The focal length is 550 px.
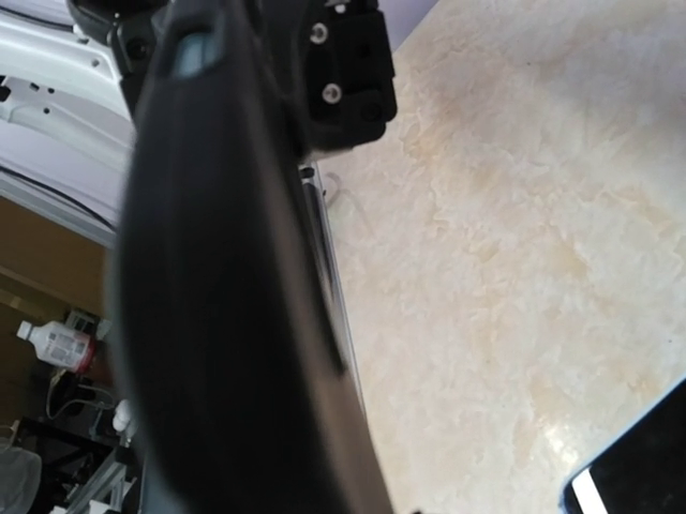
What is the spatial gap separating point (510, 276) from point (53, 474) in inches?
147.18

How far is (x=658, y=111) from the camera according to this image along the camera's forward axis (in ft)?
0.95

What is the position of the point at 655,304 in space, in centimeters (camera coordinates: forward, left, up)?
(24.4, -15.5, -2.3)

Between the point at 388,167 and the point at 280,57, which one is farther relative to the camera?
the point at 388,167

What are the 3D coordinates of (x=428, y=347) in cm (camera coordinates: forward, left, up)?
(37.0, -6.2, -6.2)

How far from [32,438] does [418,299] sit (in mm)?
3724

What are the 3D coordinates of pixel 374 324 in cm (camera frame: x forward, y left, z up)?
(43.5, -2.9, -5.4)

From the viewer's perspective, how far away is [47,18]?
32.1 cm

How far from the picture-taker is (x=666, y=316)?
237 mm

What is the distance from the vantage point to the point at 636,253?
266 mm

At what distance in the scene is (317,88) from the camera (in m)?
0.18

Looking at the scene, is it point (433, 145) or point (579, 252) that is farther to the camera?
point (433, 145)

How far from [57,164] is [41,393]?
136.57 inches

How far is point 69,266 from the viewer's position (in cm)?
159.2

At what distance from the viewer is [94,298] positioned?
5.402 ft

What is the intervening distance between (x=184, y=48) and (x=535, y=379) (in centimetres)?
27.4

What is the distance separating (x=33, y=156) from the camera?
720 millimetres

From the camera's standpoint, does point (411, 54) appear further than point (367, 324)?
Yes

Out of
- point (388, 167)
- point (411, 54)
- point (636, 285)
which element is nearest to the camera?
point (636, 285)

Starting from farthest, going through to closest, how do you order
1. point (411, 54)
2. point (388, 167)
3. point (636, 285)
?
point (411, 54)
point (388, 167)
point (636, 285)

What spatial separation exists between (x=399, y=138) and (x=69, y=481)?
3721mm

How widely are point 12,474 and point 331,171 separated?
8.409 feet

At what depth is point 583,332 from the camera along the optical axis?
27.3 centimetres
